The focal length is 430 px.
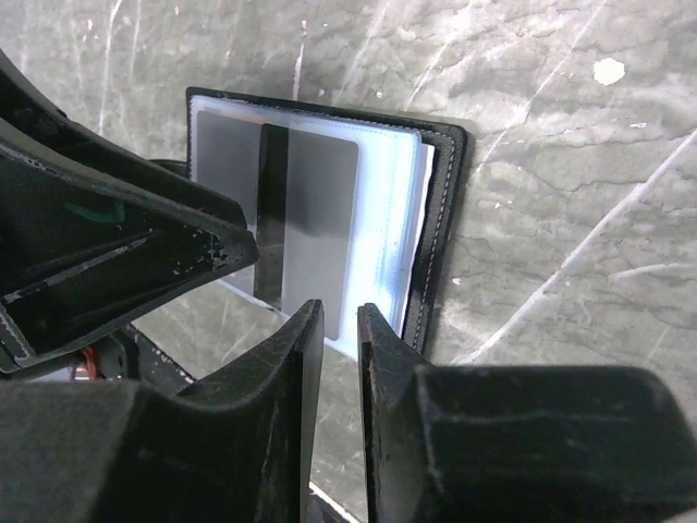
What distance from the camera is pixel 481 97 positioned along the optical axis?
0.456 feet

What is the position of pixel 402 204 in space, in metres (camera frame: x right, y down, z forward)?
(0.016, -0.019, 0.152)

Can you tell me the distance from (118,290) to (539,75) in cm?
15.5

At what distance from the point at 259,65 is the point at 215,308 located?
0.143 metres

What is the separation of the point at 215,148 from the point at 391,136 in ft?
0.344

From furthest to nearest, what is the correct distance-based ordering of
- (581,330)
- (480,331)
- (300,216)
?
(300,216)
(480,331)
(581,330)

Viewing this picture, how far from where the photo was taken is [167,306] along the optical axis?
298 millimetres

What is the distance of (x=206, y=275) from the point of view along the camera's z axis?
162mm

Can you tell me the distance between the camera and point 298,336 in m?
0.109

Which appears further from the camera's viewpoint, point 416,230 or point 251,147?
point 251,147

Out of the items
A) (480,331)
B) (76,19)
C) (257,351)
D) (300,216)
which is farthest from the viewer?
(76,19)

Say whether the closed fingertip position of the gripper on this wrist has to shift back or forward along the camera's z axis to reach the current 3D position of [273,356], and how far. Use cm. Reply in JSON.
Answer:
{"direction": "back", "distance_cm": 5.5}

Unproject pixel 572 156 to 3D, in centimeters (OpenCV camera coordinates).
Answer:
(6.4, -3.0, 12.7)

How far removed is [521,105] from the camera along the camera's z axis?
132 mm

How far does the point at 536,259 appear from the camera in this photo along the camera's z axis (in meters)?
0.140

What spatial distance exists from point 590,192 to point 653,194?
0.051 ft

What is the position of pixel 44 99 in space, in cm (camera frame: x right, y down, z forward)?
(-12.1, -6.1, 16.3)

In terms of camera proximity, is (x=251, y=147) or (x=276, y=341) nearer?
(x=276, y=341)

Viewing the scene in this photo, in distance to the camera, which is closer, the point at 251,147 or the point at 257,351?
the point at 257,351

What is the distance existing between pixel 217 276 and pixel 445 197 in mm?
90

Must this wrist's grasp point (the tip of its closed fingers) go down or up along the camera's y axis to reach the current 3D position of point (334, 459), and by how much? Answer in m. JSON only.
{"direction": "down", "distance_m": 0.089}

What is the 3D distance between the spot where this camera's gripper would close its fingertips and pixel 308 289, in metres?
0.047

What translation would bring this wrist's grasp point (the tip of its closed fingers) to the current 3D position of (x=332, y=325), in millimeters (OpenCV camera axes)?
(-7, 12, 38)

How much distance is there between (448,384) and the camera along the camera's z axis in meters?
0.033

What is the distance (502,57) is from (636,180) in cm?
5.4

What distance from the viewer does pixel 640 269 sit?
0.123 m

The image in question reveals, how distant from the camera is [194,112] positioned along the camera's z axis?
0.708ft
